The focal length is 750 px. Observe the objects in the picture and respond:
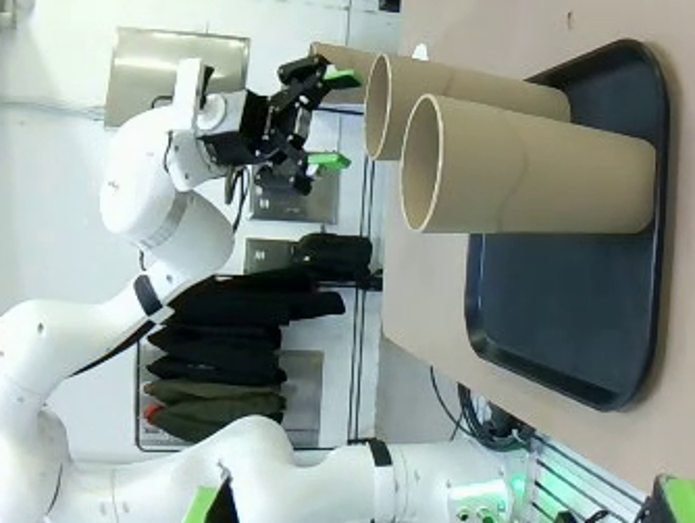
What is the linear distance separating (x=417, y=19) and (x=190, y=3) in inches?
138.76

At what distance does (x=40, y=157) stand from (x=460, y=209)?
417.1 cm

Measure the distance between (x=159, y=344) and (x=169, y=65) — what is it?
62.32 inches

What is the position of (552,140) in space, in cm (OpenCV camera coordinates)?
(12.4, -7.4, 44.4)

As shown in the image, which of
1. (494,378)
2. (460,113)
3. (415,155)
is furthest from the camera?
(494,378)

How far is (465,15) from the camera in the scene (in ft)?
2.863

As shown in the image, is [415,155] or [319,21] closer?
[415,155]

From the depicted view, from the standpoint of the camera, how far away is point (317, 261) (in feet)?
13.578

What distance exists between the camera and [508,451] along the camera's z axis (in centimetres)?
96.1

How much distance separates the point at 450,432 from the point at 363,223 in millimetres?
1439

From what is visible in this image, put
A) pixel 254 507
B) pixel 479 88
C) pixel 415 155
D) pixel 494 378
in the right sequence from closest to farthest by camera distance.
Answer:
1. pixel 415 155
2. pixel 479 88
3. pixel 494 378
4. pixel 254 507

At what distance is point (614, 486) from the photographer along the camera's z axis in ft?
2.432

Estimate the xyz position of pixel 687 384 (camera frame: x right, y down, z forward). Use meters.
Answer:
(0.208, 0.075, 0.426)

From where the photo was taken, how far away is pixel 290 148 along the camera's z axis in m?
0.780

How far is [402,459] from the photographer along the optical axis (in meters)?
0.983

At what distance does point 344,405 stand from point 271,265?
901mm

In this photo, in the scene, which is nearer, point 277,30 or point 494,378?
point 494,378

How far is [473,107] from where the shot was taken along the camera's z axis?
441 millimetres

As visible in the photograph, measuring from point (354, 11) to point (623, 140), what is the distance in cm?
413.4

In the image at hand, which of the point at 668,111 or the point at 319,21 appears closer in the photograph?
the point at 668,111

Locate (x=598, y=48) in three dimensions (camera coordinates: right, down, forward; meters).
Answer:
(0.184, -0.160, 0.525)

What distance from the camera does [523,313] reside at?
2.202 ft

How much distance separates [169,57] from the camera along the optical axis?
419.7 cm
